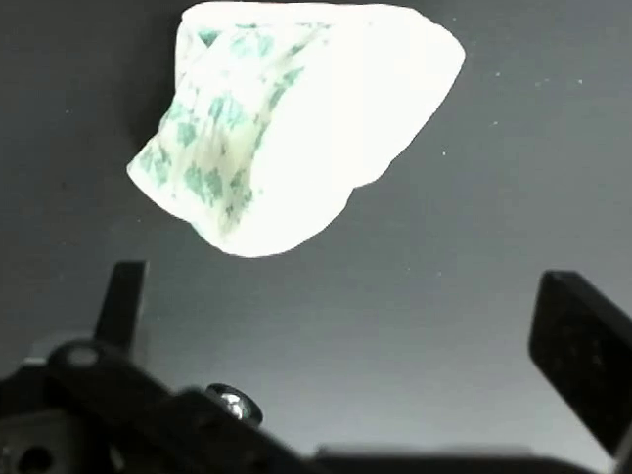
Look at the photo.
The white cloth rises 11.1 cm from the tabletop.
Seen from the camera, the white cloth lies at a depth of 32.2 cm.
